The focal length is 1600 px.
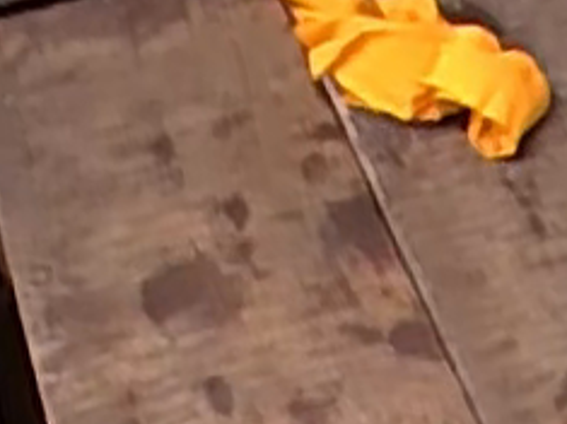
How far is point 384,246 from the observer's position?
0.728 metres

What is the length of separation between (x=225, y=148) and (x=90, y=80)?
90 mm

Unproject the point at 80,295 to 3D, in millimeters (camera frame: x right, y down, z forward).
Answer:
(-89, 37, 726)

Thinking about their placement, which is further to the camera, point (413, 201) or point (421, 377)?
point (413, 201)

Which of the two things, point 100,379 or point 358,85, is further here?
point 358,85

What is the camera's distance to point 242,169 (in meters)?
0.769

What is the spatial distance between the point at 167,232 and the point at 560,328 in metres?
0.185

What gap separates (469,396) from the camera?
67.1cm

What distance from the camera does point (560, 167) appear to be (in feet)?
2.482

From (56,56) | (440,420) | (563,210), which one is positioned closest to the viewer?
(440,420)

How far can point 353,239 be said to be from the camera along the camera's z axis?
0.735 meters

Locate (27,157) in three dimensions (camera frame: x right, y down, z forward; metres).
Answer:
(-0.126, -0.026, 0.819)

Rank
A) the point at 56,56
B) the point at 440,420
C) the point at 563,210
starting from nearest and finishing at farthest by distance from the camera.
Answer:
the point at 440,420 → the point at 563,210 → the point at 56,56

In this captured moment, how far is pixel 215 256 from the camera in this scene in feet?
2.419

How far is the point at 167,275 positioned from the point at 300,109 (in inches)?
4.56

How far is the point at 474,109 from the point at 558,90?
0.182 feet

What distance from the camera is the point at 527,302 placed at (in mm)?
702

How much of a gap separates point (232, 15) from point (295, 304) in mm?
203

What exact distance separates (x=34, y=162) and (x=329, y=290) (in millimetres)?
183

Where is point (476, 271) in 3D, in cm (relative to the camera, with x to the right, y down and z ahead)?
(8.6, 2.6, 71.6)

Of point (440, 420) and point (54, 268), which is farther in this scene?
point (54, 268)

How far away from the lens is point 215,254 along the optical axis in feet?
2.424

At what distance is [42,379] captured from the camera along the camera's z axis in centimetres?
69.0
